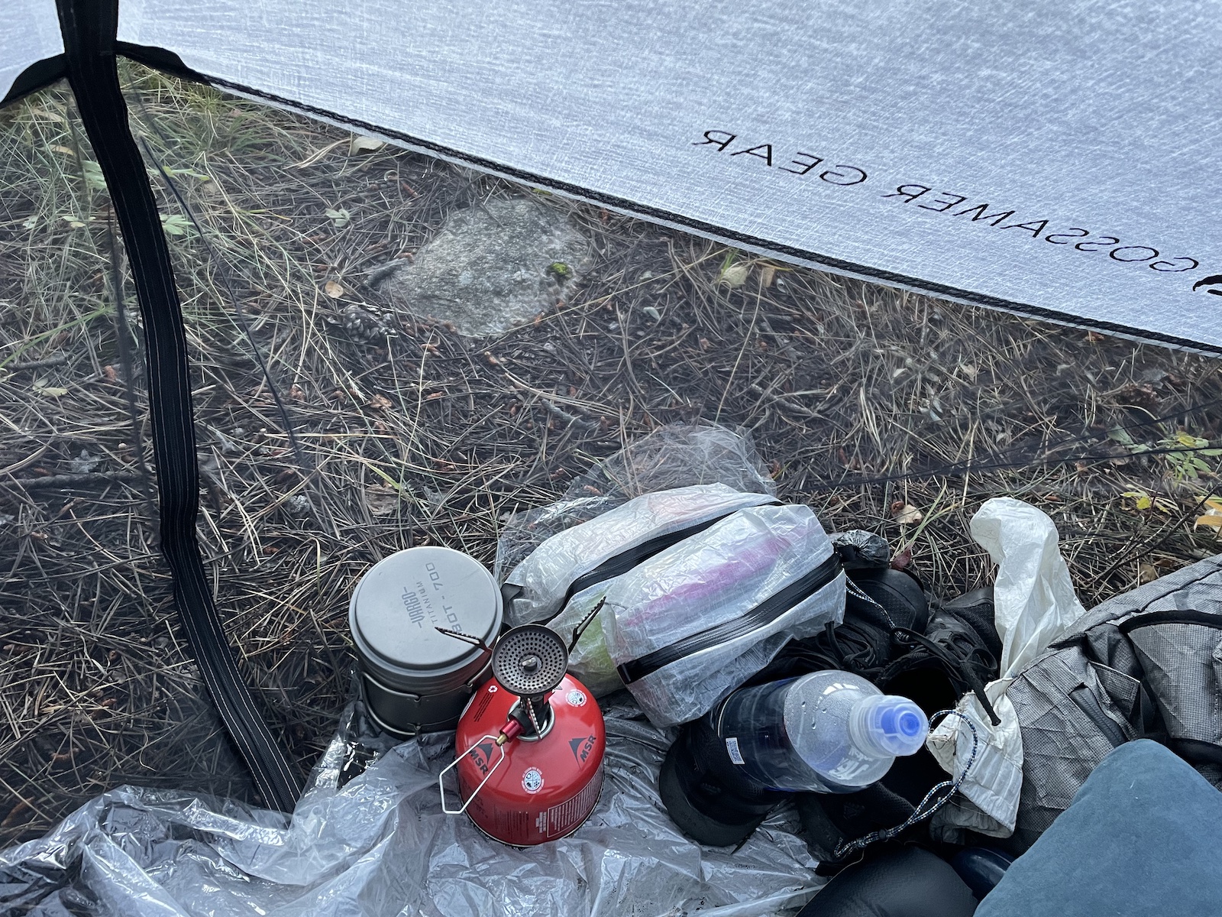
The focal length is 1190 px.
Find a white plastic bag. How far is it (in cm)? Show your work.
Location: (1022, 639)
Edges: (975, 829), (1034, 509)
Apparent span = √((1034 − 975)² + (829 − 509)²) = 325 px
Actual span ≈ 23.1 cm
Depth = focal length × actual span ÷ apparent span = 1190 × 23.1 ÷ 325 = 84.6 cm
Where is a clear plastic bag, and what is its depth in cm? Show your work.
Location: (637, 480)
Edges: (498, 541), (749, 438)
Apparent span = √((749 − 498)² + (541 − 438)²) = 271 px
Actual span ≈ 21.5 cm
Depth = focal length × actual span ÷ apparent span = 1190 × 21.5 ÷ 271 = 94.4 cm
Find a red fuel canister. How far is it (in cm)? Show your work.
Location: (531, 745)
Edges: (525, 845), (535, 625)
Apparent span = √((535 − 525)² + (845 − 625)²) = 220 px
Actual span ≈ 13.6 cm
Depth = focal length × actual span ÷ apparent span = 1190 × 13.6 ÷ 220 = 73.6 cm
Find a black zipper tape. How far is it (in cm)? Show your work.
Location: (733, 625)
Edges: (621, 678), (841, 568)
Apparent span = √((841 − 621)² + (678 − 568)²) = 246 px
Actual span ≈ 16.1 cm
Depth = focal length × actual span ÷ apparent span = 1190 × 16.1 ÷ 246 = 77.9 cm
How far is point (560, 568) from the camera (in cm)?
82.7
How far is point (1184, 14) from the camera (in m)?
0.438
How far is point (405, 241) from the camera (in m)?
1.038
